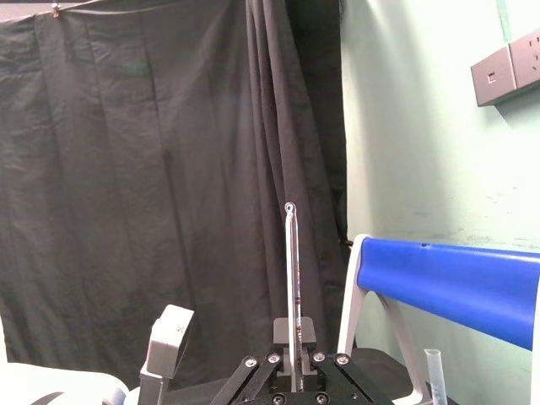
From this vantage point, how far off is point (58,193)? The camera is 117.3 cm from point (58,193).
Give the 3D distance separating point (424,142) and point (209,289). The distance is about 83.0 cm.
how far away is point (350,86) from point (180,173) roughly 70.7 cm
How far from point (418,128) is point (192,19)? About 87.3 cm, straight-line.
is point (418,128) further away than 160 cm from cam No
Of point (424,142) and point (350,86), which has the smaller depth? Point (424,142), I think.
